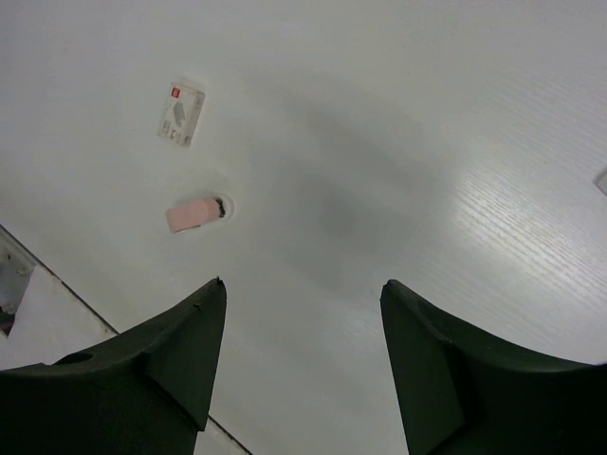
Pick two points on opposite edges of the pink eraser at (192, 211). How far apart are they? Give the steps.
Actual span ≈ 2.5 cm
Edges: (189, 201), (198, 226)
Span in pixels = √((198 - 189)² + (226 - 201)²) = 27 px
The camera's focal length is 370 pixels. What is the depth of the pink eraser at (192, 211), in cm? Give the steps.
Distance = focal length · actual span / span in pixels = 370 · 2.5 / 27 = 34.3 cm
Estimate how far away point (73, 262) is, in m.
0.447
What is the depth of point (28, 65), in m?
0.429
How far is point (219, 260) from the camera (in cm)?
38.3
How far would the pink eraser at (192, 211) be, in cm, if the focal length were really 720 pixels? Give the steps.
Distance = focal length · actual span / span in pixels = 720 · 2.5 / 27 = 66.7 cm
